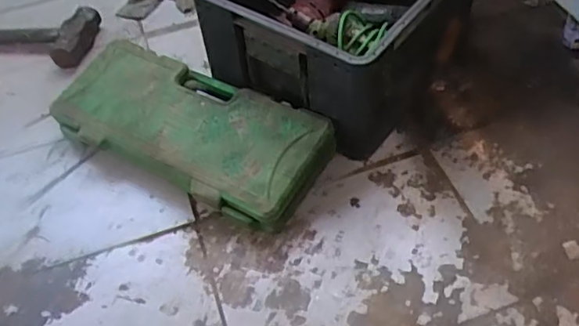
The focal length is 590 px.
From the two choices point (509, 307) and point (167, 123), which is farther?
point (167, 123)

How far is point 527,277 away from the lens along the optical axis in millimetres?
829

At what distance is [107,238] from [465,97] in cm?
65.3

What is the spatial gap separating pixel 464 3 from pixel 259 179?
0.480 meters

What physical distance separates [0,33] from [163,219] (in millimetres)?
516

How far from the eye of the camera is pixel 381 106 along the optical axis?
92.3 cm

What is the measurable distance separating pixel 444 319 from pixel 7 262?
25.47 inches

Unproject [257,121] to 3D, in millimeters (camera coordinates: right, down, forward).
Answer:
(-51, -64, 920)

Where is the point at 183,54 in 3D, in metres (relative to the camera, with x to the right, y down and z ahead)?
(-0.210, -0.215, 1.170)

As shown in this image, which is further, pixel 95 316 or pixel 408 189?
pixel 408 189

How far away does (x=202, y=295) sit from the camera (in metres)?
0.854

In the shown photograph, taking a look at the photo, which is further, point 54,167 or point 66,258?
point 54,167

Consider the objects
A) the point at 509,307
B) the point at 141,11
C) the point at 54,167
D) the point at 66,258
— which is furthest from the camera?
the point at 141,11

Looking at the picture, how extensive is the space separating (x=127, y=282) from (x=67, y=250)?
0.374ft

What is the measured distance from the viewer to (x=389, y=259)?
0.864m

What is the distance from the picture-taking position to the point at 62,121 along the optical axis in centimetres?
100.9

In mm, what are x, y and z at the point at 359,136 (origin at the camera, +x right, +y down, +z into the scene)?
(113, -42, 957)

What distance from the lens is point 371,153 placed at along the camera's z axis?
3.195 ft

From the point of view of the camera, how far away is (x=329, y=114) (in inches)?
36.77

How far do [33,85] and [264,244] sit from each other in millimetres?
589

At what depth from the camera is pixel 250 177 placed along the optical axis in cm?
89.2

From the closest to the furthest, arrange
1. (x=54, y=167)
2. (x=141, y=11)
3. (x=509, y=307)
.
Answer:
(x=509, y=307), (x=54, y=167), (x=141, y=11)

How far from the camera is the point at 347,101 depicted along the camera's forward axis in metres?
0.919
